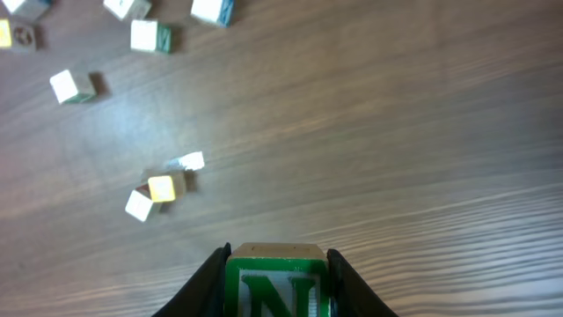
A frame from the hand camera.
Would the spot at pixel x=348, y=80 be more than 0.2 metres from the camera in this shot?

yes

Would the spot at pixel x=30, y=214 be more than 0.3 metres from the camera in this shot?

yes

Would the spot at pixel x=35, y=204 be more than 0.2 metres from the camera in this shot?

yes

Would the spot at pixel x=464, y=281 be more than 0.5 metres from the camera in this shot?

no

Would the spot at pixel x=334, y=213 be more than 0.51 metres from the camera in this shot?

no

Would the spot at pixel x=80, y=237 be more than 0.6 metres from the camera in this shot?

no

